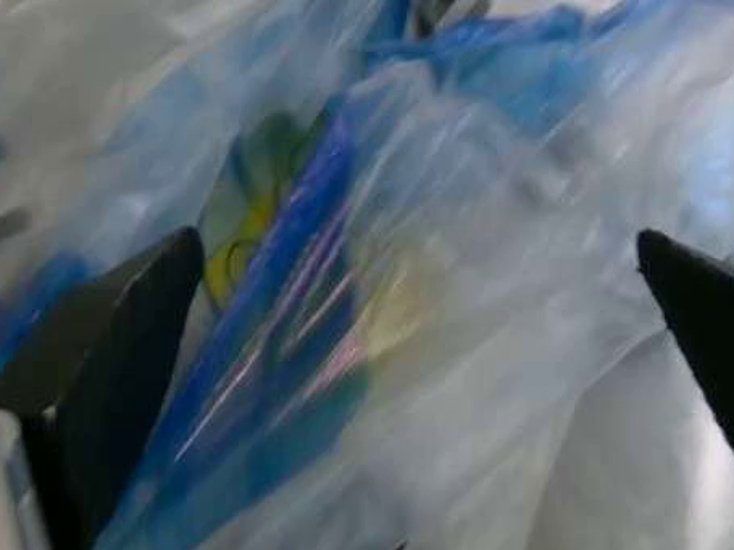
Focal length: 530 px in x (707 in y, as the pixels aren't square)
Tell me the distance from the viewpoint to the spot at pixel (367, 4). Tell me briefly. 21.2cm or so.
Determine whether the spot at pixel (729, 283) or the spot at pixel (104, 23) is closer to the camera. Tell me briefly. That's the spot at pixel (729, 283).
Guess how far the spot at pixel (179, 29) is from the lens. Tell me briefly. 22.9cm or so.
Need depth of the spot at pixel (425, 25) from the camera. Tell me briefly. Its depth is about 21.1cm.
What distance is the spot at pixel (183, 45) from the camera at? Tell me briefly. About 22.8cm.
